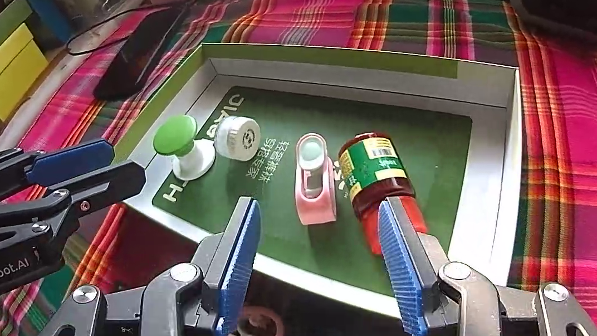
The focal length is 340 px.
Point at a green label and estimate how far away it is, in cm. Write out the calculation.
Position in the image: (369, 162)
Endpoints: (343, 175), (397, 153)
Size in the image = √((397 − 343)² + (175 − 153)²) = 58 px
Real size ≈ 2.9 cm
Depth = focal length × real size / size in the image = 340 × 2.9 / 58 = 17.0 cm
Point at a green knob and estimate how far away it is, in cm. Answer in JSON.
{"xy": [174, 139], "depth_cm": 20.5}
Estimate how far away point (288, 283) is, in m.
0.13
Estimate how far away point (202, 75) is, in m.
0.28
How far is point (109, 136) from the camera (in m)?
0.28
